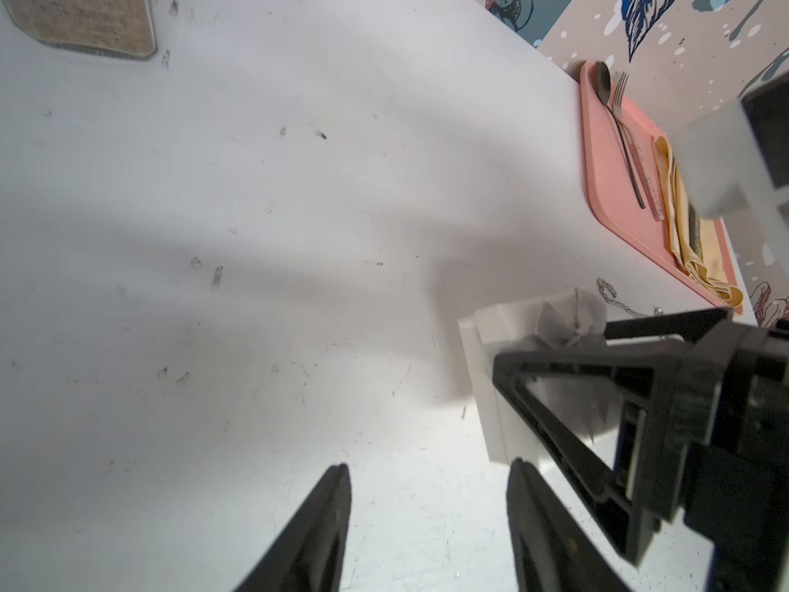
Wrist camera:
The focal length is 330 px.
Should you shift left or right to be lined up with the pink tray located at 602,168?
Right, that's it.
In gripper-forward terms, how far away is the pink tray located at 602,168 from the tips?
The pink tray located at 602,168 is 381 mm ahead.
